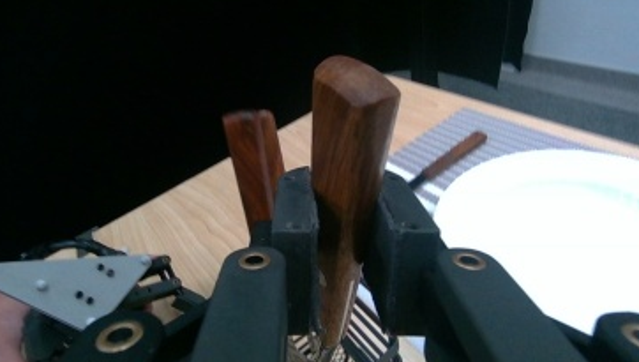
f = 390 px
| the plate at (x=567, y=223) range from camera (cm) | 33.9 |
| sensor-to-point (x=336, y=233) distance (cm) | 8.9 |
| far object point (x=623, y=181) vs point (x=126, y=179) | point (x=126, y=179) |
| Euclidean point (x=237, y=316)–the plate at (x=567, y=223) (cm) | 36.2 |
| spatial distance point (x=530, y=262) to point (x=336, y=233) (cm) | 28.7 |
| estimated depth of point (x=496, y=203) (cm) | 35.5 |
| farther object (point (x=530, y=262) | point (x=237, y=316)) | point (x=530, y=262) |
